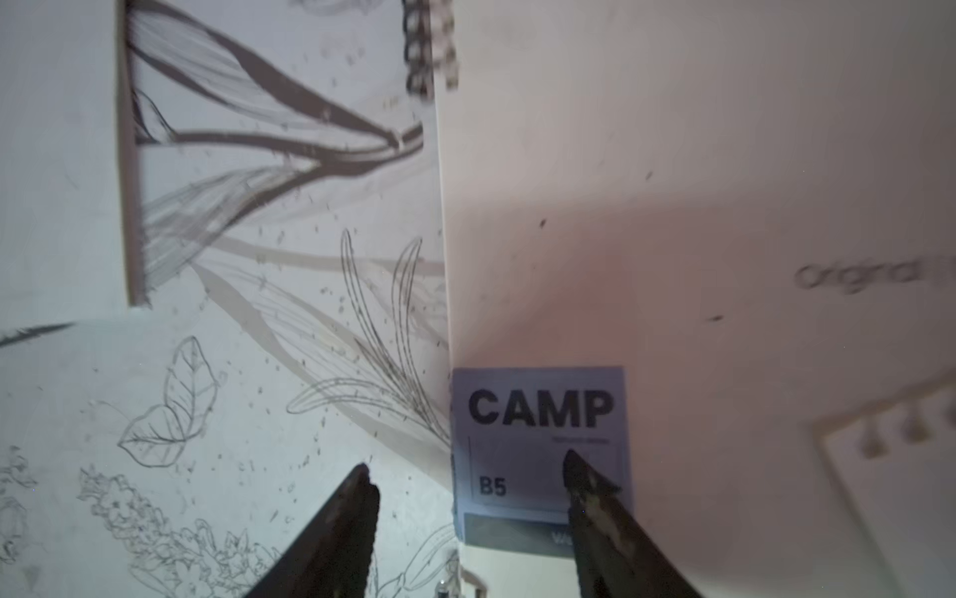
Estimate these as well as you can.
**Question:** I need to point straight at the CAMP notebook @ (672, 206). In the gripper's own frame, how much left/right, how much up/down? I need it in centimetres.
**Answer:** right by 6.3; up by 6.4

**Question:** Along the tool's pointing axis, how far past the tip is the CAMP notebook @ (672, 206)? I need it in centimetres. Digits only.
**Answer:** 4.4

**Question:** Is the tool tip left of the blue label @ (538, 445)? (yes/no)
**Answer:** yes

